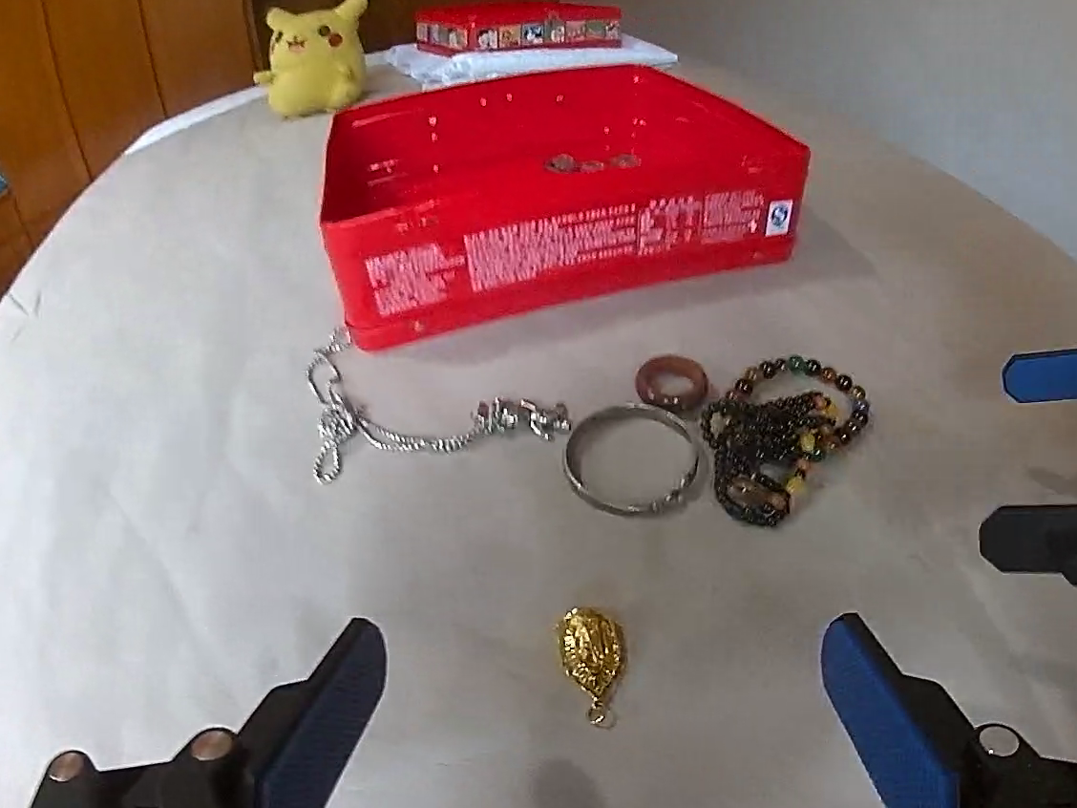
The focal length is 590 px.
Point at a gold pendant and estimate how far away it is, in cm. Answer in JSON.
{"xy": [590, 636], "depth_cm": 15.9}
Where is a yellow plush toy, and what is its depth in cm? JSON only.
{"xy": [314, 72], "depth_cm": 51.1}
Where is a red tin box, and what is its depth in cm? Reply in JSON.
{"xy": [520, 24], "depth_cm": 60.7}
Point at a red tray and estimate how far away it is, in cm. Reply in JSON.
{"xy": [457, 219], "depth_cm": 22.3}
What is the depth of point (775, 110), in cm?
53.9
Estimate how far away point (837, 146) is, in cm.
46.4
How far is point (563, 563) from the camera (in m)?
0.183
